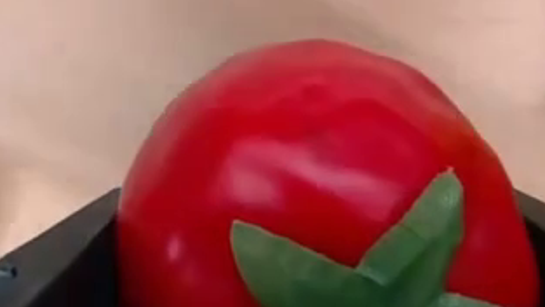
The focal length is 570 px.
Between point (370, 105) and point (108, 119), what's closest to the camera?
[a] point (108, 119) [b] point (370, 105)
[b]

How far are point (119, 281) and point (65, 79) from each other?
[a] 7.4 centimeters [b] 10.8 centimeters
[b]

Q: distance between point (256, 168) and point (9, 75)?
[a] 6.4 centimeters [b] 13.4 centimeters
[b]

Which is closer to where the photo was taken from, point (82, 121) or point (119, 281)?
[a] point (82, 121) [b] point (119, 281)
[b]

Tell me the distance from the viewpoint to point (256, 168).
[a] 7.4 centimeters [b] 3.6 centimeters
[a]

